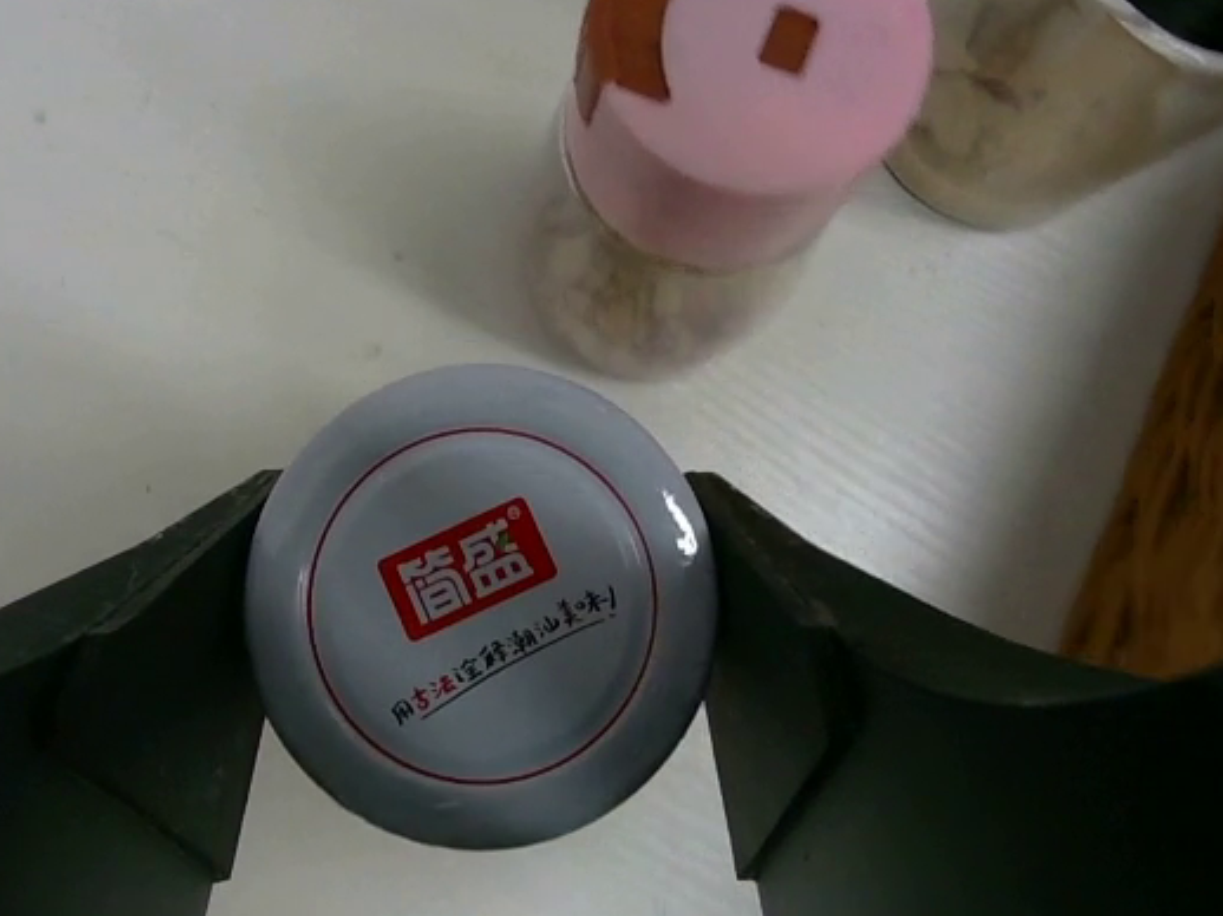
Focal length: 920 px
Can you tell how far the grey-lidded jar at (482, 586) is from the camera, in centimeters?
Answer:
11.2
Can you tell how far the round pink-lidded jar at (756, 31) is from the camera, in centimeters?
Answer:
12.2
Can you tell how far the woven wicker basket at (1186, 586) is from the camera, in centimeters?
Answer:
17.8
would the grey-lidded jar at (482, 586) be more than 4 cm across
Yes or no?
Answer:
Yes
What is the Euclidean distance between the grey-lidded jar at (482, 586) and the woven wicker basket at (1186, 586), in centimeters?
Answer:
15.1
